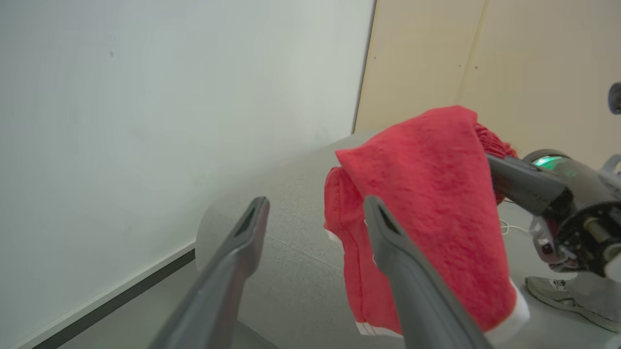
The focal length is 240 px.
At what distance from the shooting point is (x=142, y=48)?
48.1 centimetres

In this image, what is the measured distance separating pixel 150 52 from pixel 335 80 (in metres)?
0.965

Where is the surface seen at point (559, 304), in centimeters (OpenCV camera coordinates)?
(79.5, 38.1, 71.0)

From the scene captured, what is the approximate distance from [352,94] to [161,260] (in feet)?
4.573

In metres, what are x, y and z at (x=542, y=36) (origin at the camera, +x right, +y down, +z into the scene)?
(1.042, -0.679, 0.995)

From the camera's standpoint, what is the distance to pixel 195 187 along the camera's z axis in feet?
2.314

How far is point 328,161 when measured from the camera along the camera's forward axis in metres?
0.667

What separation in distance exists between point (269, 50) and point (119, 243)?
723 mm

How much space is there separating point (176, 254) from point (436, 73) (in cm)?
145.7

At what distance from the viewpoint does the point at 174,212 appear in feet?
2.193

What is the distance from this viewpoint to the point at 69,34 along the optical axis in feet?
1.232

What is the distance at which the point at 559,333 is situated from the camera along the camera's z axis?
643mm

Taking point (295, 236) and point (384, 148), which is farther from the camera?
point (295, 236)

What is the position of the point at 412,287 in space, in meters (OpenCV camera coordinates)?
(0.030, 0.030, 0.069)

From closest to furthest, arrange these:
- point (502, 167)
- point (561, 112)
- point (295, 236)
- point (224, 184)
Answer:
point (502, 167) < point (295, 236) < point (224, 184) < point (561, 112)

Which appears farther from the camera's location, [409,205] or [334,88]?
[334,88]

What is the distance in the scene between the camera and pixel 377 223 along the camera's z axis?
0.091 metres

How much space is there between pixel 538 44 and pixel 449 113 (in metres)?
1.400

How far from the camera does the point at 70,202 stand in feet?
1.471

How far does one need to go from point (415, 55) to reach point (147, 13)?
1258mm

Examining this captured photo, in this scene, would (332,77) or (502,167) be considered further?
(332,77)

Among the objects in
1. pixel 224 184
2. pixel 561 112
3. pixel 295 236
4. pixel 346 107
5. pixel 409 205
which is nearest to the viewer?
pixel 409 205

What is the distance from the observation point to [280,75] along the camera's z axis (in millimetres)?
882
